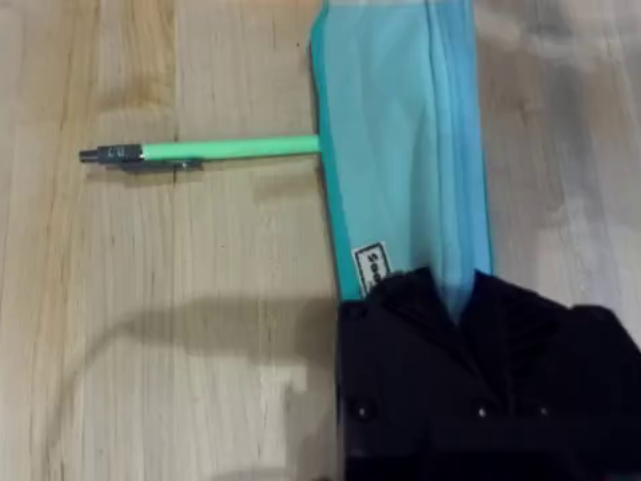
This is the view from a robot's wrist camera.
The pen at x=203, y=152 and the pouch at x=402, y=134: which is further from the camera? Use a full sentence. Between the pen at x=203, y=152 and the pouch at x=402, y=134, the one lying at greater depth is the pen.
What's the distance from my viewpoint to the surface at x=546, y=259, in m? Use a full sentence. The distance from the camera to the surface at x=546, y=259 is 0.277 m.
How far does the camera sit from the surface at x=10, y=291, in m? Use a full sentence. Relative to the camera, the surface at x=10, y=291 sits at a depth of 0.267 m.
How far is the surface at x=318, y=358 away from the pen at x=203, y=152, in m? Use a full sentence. The surface at x=318, y=358 and the pen at x=203, y=152 sit about 0.130 m from each other.
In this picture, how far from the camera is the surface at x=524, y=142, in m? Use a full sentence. The distance between the camera and the surface at x=524, y=142 comes out to 0.293 m.
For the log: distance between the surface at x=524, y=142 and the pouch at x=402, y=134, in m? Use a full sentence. The actual distance between the surface at x=524, y=142 and the pouch at x=402, y=134 is close to 0.129 m.
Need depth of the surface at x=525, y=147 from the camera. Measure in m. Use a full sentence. The depth of the surface at x=525, y=147 is 0.292 m.
